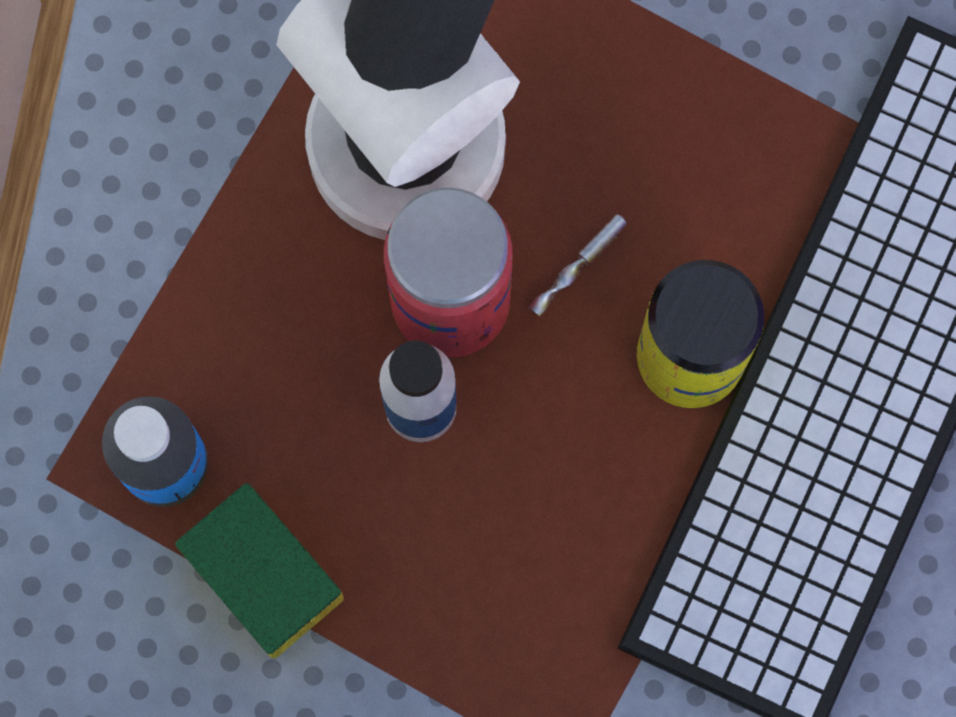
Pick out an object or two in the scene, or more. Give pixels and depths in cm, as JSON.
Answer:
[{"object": "bottle", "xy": [155, 451], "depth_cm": 149.6}, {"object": "keyboard", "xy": [826, 421], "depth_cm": 159.8}]

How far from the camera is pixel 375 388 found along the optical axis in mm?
1620

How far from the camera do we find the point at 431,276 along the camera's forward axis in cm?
148.2

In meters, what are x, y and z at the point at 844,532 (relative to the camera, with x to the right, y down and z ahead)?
(0.219, 0.104, 1.585)

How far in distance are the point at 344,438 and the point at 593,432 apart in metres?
0.151

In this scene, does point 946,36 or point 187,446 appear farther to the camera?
point 946,36

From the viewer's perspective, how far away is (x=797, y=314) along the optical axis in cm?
161.1

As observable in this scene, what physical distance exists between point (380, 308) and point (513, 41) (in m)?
0.190

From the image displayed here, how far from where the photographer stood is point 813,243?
1.622m

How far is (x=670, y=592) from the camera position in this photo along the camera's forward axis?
5.178ft

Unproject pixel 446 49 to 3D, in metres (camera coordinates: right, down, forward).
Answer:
(-0.016, -0.162, 1.389)

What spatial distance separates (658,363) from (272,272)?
25.8 centimetres

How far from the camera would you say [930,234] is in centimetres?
162.0

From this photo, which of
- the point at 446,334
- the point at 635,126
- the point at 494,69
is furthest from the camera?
the point at 635,126

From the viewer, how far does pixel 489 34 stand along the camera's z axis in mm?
1663

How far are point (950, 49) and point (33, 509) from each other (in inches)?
24.83

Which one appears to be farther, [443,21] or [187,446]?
[187,446]

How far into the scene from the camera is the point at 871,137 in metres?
1.635
